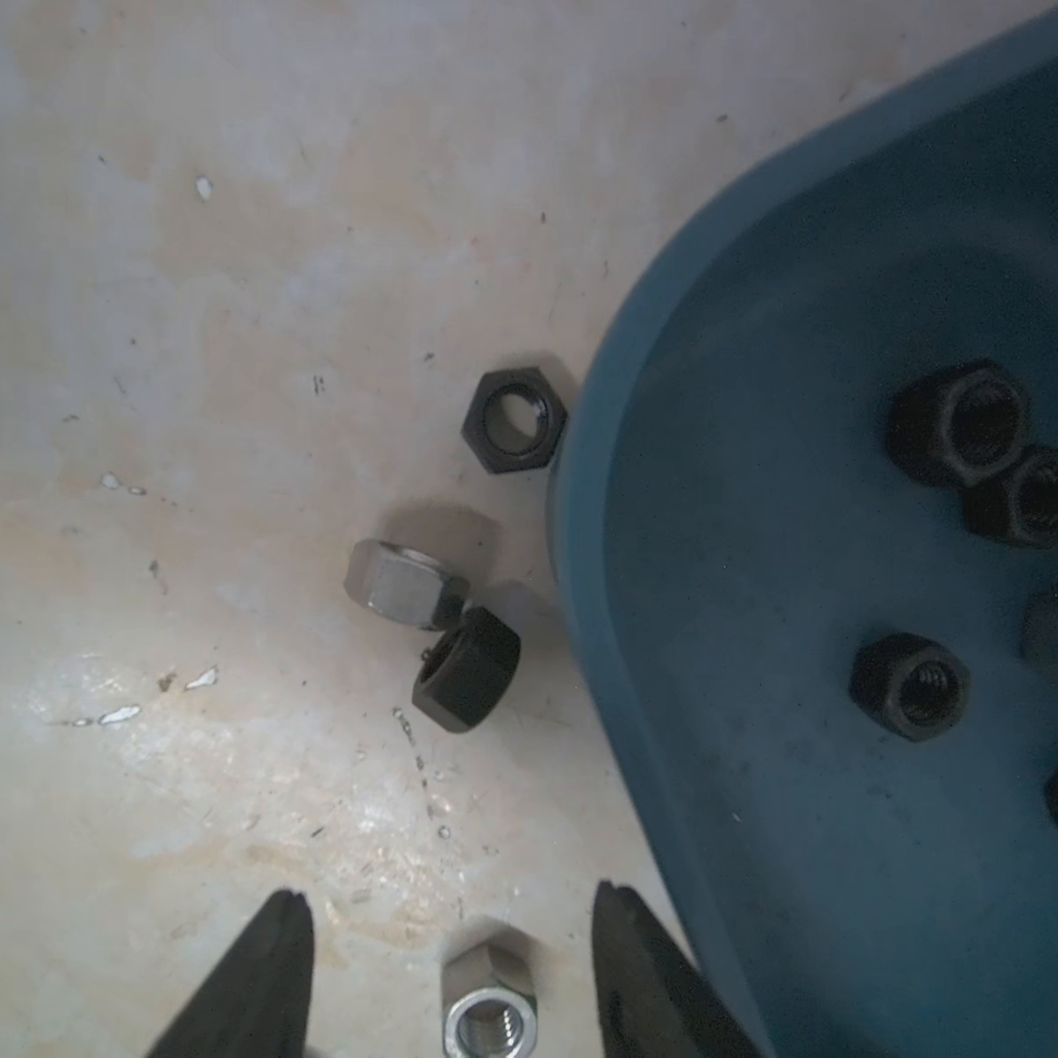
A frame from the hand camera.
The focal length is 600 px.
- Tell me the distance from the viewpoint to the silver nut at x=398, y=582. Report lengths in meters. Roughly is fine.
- Somewhere near 0.14 m.
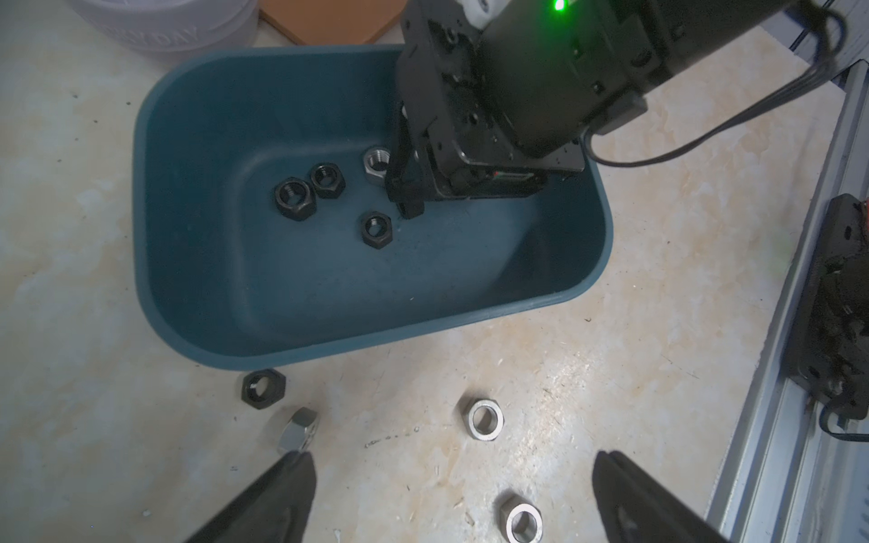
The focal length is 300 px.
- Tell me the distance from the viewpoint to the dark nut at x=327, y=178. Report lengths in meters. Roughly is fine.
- Somewhere near 0.22 m.
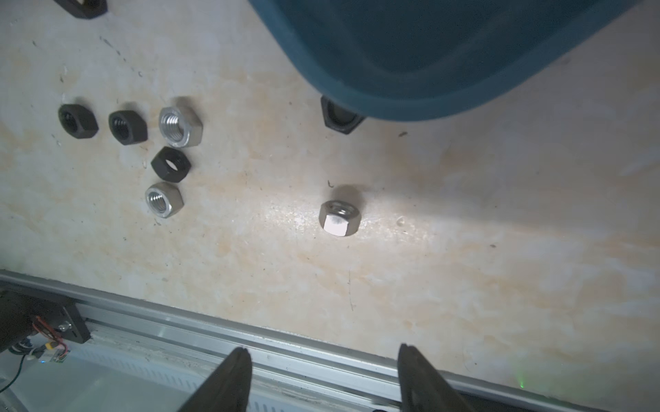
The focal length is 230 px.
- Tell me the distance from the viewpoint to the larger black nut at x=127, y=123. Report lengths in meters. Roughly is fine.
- Somewhere near 0.16 m.
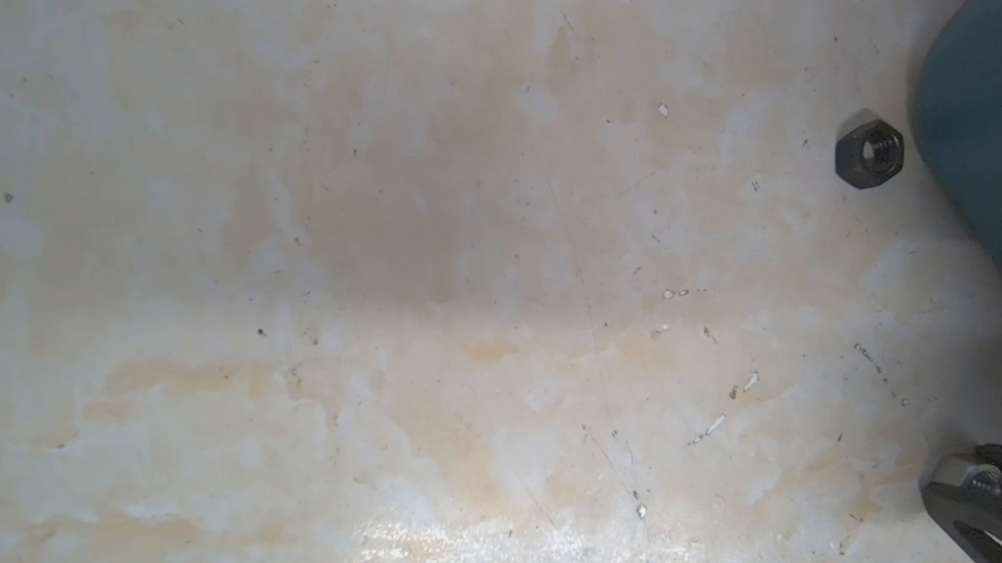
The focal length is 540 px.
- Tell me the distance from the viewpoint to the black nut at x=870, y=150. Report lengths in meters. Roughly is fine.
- Somewhere near 0.21 m.
